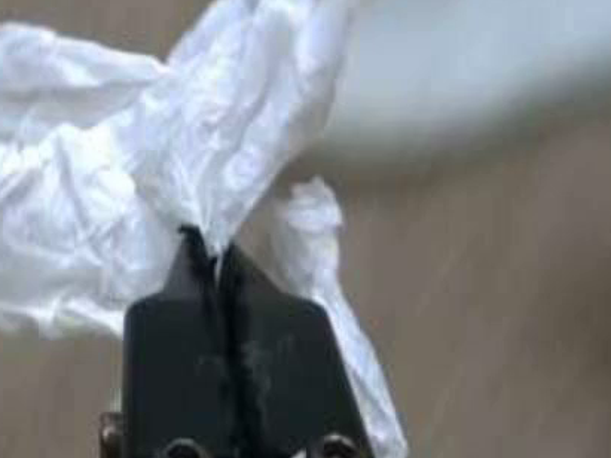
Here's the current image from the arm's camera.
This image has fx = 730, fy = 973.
Between point (537, 122) and point (474, 381), the one closer to the camera is point (474, 381).
Point (529, 347) is at a depth of 0.322 meters.
The picture puts point (519, 36) at a depth of 0.398 meters.
In this image, the depth of point (149, 27) is roughly 0.393 meters.
Seen from the camera, point (390, 205) lies at a depth of 0.351 meters.
From the viewpoint of this photo, point (341, 128) is 0.348 meters away.
